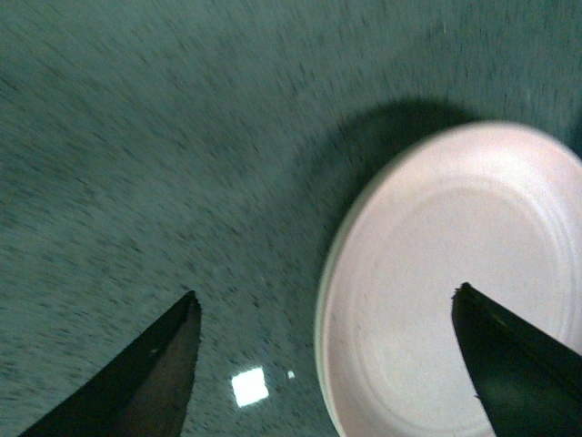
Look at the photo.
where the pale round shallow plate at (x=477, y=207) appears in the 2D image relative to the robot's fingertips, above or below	above
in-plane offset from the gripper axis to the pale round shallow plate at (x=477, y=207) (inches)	right: 4.4; down: 1.4
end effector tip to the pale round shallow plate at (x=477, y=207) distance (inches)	6.8
